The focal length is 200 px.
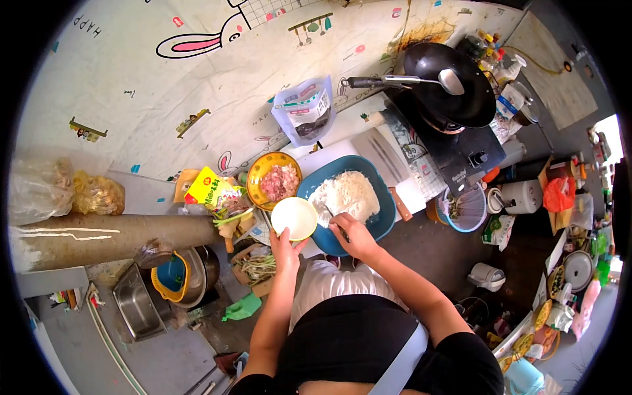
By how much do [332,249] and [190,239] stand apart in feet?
1.390

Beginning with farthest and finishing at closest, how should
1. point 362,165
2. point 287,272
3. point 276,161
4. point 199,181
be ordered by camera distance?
point 276,161 > point 362,165 > point 199,181 > point 287,272

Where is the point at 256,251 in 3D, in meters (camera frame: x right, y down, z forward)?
(-0.390, 0.269, 1.208)

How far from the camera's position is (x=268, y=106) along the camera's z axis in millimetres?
459

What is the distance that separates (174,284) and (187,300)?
131 millimetres

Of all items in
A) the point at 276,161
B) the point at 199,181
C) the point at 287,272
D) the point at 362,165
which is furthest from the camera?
the point at 276,161

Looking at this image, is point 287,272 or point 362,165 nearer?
point 287,272

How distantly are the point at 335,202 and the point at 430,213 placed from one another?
854 mm

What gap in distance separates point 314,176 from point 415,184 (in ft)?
1.106

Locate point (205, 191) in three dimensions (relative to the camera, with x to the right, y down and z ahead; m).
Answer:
(-0.324, -0.049, 0.514)

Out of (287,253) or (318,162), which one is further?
(318,162)

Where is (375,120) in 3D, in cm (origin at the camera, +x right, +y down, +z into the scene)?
(20.1, -31.6, 65.9)

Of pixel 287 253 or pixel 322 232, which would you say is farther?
pixel 322 232

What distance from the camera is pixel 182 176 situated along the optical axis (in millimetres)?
487

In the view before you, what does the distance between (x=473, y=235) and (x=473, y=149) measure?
936 mm

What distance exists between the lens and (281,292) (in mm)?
397

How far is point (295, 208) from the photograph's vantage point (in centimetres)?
50.5

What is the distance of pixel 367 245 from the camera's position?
0.439 metres

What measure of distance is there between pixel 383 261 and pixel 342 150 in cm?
40.3

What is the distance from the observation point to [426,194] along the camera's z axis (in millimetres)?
623

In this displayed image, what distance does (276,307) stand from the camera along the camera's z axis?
0.381m

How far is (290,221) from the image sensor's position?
50.0 cm

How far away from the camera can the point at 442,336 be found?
224 mm
